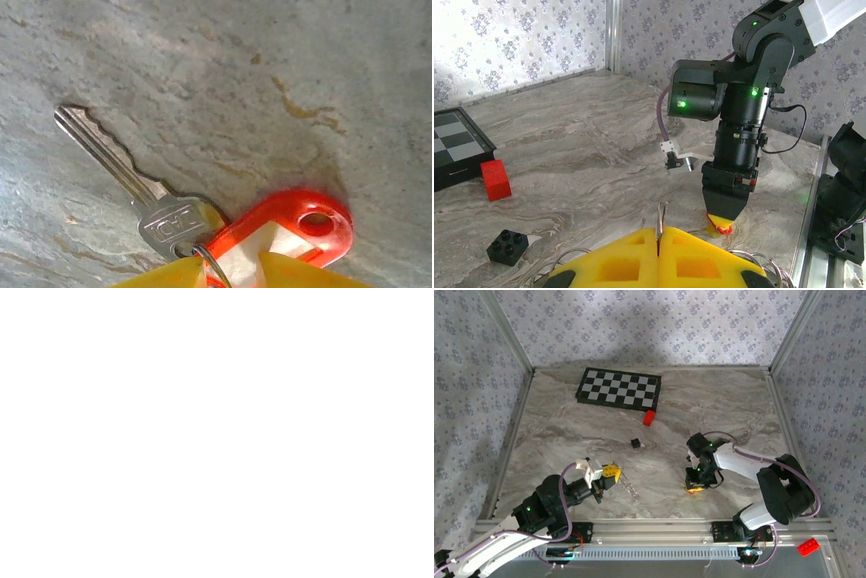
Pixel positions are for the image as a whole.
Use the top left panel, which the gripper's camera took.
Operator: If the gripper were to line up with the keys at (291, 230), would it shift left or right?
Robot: right
